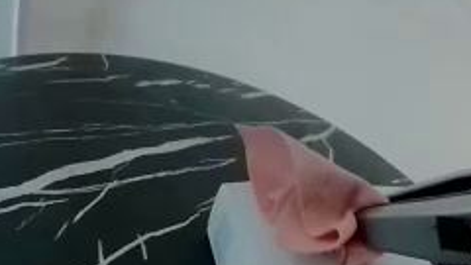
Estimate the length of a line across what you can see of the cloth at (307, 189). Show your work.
True size ≈ 6.3 cm
Edge pixels: (277, 243), (326, 158)
Size in pixels = √((326 - 277)² + (243 - 158)²) = 98 px
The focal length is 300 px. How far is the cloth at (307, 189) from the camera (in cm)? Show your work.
Distance = focal length × true size / size in pixels = 300 × 6.3 / 98 = 19.3 cm
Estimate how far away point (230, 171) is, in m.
0.324
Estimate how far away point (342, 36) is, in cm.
74.8
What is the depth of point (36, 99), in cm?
28.3
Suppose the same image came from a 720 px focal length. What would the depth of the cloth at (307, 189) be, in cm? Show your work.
Distance = focal length × true size / size in pixels = 720 × 6.3 / 98 = 46.3 cm
